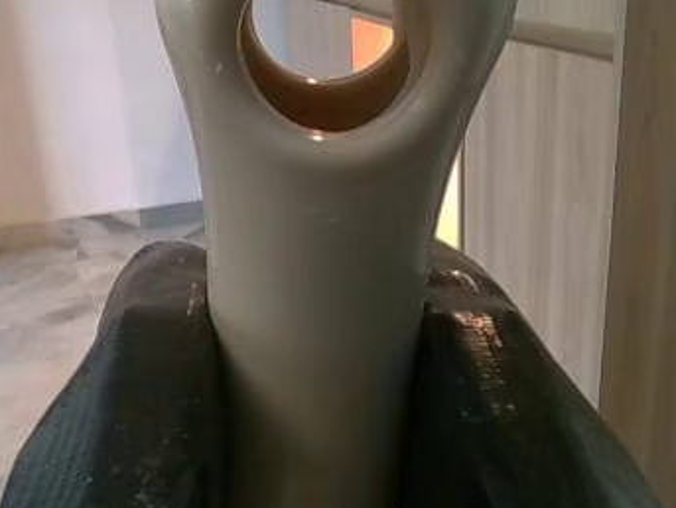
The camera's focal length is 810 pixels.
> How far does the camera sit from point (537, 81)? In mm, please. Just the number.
863
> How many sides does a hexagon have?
A hexagon has six sides.
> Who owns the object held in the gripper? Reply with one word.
Unknown
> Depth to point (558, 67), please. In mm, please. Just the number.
816
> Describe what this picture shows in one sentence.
A gripper holds a smooth, pale handle-like object with a hole near its top, with a wall, a floor and wood-patterned panels behind it.
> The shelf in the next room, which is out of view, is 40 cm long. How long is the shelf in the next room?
The shelf in the next room is 40 cm long.
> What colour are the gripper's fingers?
The gripper's fingers are black.
